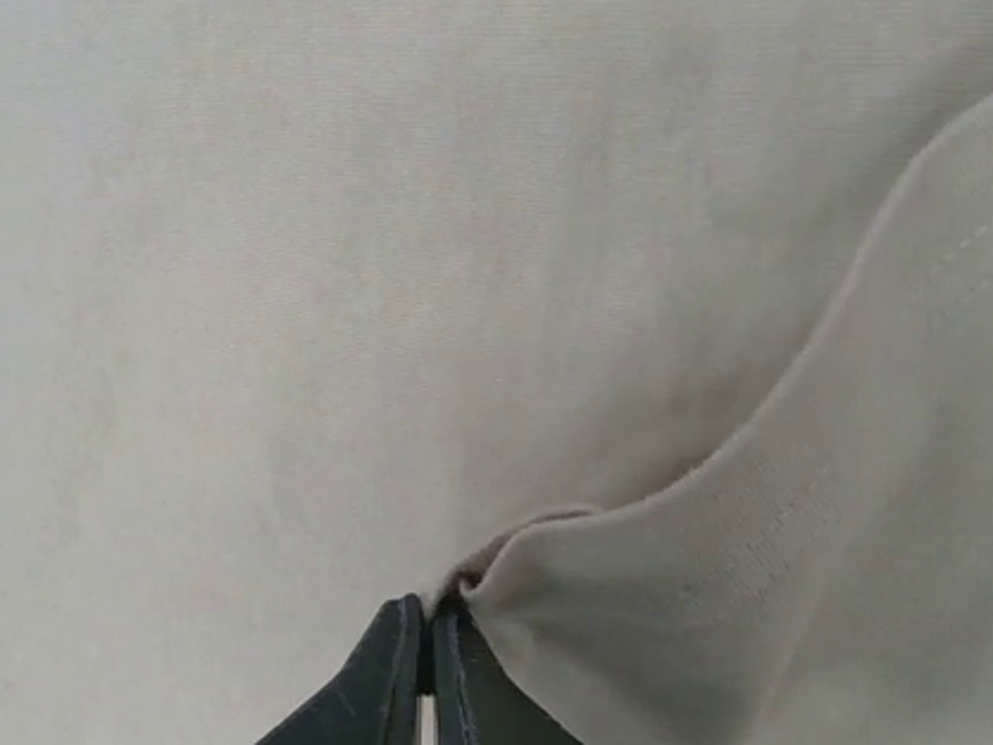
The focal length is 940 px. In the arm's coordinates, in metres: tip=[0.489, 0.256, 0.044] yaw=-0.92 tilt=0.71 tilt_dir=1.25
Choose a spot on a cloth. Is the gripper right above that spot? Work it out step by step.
Cloth: pixel (144, 293)
Where the gripper would land: (481, 578)
Gap right in the image ~ -0.073 m
Gap up in the image ~ 0.047 m
Image right, in the arm's axes = (cos(yaw), sin(yaw)) = (cos(-0.92), sin(-0.92)) = (0.606, -0.796)
Image up, in the arm's axes = (-sin(yaw), cos(yaw)) = (0.796, 0.606)
Move = gap right * image right + gap up * image up = -0.073 * (0.606, -0.796) + 0.047 * (0.796, 0.606) = (-0.007, 0.087) m
Goal = tip + move = (0.489, 0.256) + (-0.007, 0.087) = (0.482, 0.343) m
Distance to move = sqrt((-0.007)**2 + 0.087**2) = 0.087 m
Lined up (within 0.02 m)? 0.087 >= 0.02, so no
